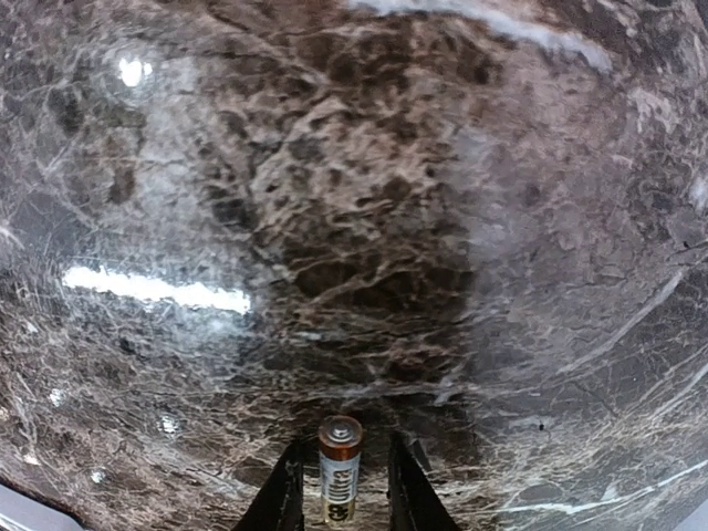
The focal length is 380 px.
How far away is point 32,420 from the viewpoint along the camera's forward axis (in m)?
0.101

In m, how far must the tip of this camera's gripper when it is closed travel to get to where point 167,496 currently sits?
0.076

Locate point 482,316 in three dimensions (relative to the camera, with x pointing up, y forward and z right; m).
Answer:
(-0.010, 0.073, 0.028)

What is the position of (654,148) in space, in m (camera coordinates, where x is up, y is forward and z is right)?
(0.023, 0.055, 0.061)

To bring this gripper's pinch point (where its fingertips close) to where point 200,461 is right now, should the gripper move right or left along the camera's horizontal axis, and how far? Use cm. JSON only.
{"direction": "left", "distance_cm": 4.4}

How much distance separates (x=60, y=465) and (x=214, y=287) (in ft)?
0.428

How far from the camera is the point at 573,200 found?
61mm

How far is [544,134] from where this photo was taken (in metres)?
0.056

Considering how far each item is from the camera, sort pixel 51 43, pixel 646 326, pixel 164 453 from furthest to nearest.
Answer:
pixel 164 453, pixel 646 326, pixel 51 43

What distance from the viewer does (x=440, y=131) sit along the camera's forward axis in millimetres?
57

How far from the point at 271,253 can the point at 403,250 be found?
0.024 meters

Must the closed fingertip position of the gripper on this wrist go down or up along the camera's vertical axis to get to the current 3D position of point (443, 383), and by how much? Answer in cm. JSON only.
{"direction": "up", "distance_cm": 2.6}

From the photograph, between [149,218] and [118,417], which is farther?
[118,417]

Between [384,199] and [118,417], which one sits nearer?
[384,199]

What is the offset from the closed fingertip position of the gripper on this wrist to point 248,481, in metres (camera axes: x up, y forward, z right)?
(-0.015, 0.009, -0.030)

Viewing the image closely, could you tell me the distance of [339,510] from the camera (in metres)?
0.091

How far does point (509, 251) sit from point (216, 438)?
87 mm

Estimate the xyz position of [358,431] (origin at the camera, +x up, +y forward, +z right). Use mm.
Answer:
(-39, 83, 4)

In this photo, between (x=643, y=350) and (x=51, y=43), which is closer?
(x=51, y=43)

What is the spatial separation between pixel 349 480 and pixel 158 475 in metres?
0.069

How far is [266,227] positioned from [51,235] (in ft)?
0.169

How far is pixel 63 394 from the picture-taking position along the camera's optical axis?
0.091 meters

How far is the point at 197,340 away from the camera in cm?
7.7

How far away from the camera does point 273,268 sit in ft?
0.227

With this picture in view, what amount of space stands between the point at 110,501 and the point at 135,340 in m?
0.111

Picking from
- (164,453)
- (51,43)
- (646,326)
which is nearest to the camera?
(51,43)

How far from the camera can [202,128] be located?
5.8 cm
